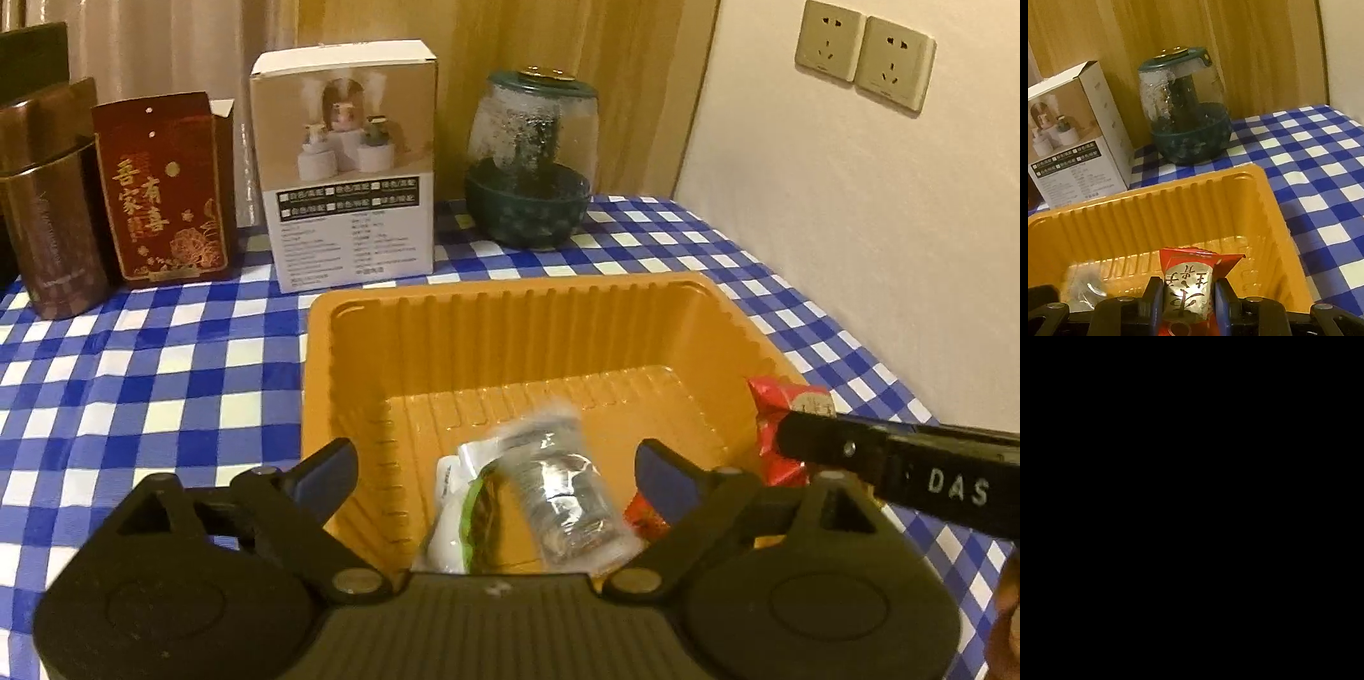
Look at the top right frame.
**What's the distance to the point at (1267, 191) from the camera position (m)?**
Roughly 0.265 m

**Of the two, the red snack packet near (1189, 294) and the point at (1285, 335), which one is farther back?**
The red snack packet near (1189, 294)

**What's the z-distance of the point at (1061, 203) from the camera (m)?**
Roughly 0.451 m

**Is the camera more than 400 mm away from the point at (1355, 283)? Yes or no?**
No

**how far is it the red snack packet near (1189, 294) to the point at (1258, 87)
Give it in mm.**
Roughly 483 mm

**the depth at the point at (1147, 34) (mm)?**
Roughly 488 mm

